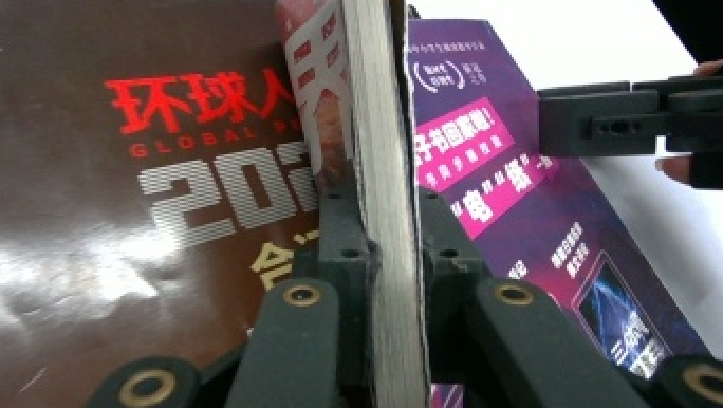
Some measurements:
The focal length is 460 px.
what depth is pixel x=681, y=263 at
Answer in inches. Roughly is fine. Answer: Estimated at 10 inches.
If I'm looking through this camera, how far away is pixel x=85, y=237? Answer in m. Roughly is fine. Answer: 0.10 metres.
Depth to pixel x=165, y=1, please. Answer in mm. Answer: About 138 millimetres.
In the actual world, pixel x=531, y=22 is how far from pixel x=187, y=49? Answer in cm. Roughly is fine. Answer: Around 23 centimetres.
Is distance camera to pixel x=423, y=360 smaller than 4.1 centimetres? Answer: No
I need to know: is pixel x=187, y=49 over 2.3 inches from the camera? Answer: Yes
